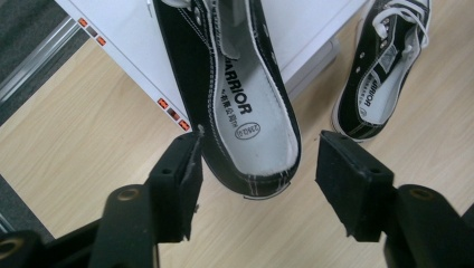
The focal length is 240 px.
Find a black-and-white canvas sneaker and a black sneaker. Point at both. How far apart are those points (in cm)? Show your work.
Black-and-white canvas sneaker: pixel (392, 30), depth ~ 28.2 cm
Black sneaker: pixel (215, 32), depth ~ 14.7 cm
Gap in the image plane ~ 20.4 cm
Depth gap = 28.2 - 14.7 = 13.5 cm
Total distance = sqrt(gap in the image plane**2 + depth gap**2) = sqrt(20.4**2 + 13.5**2) = 24.5 cm
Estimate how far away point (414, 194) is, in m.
0.067
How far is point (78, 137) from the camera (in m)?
0.383
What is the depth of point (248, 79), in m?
0.162
